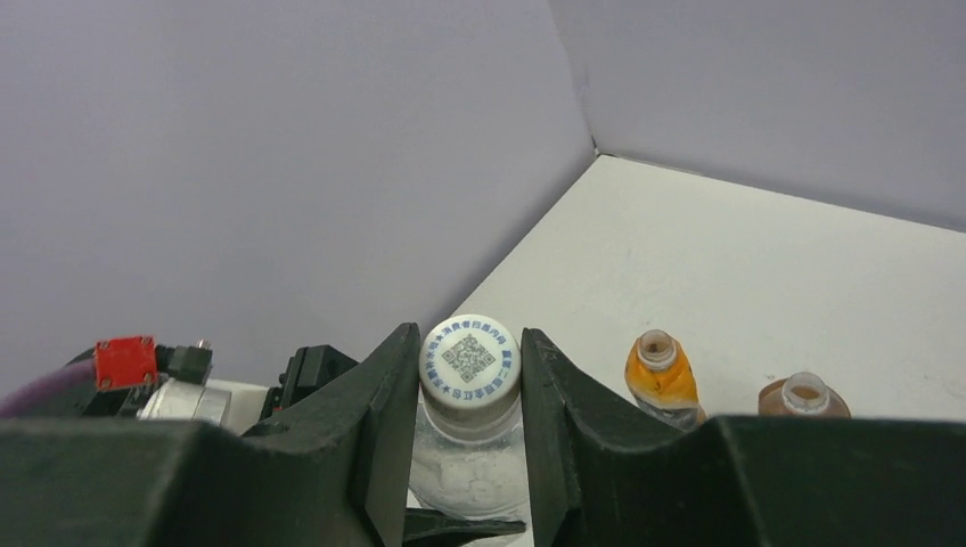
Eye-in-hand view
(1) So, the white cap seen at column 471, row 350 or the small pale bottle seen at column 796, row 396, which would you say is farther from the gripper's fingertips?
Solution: the small pale bottle
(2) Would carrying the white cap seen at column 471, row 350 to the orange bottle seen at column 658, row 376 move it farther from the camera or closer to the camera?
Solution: farther
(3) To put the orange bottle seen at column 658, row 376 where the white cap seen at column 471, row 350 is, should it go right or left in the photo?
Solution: left
